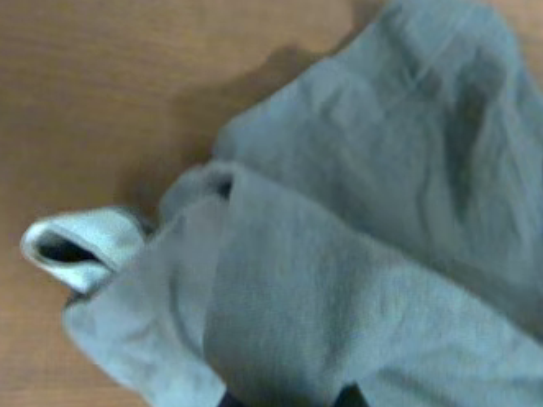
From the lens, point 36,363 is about 0.264 meters away.
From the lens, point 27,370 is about 0.263 meters away.
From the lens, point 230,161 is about 0.296 meters away.
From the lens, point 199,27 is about 0.313 meters away.
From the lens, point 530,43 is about 0.371 meters away.
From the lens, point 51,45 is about 0.292 meters away.
